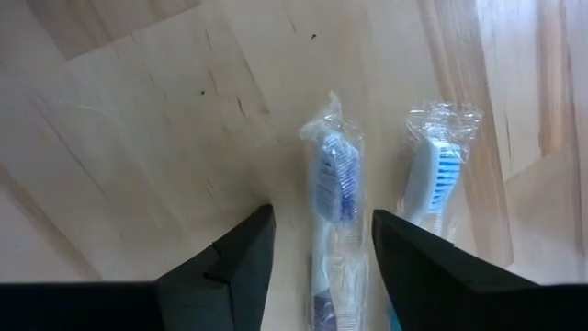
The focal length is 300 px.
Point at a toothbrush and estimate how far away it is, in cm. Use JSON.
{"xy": [434, 176], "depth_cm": 10.4}
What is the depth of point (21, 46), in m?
0.071
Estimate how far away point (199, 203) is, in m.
0.093
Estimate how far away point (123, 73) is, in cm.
7.8
